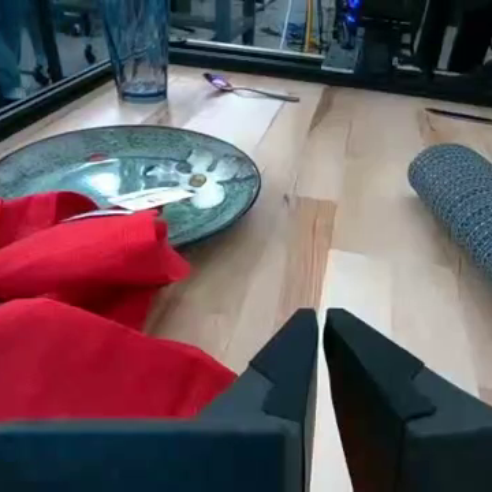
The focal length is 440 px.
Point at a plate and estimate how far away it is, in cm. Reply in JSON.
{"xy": [108, 161], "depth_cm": 36.9}
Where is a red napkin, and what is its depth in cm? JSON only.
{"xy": [21, 316], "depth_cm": 19.0}
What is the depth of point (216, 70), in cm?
73.6
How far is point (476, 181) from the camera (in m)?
0.35
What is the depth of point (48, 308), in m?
0.20
